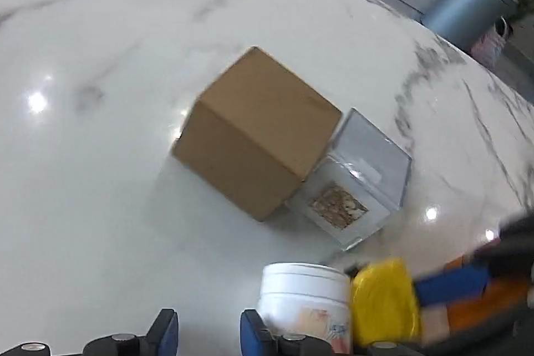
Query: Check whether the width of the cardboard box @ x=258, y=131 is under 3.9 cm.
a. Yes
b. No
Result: b.
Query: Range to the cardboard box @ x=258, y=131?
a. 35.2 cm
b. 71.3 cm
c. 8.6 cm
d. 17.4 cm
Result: d.
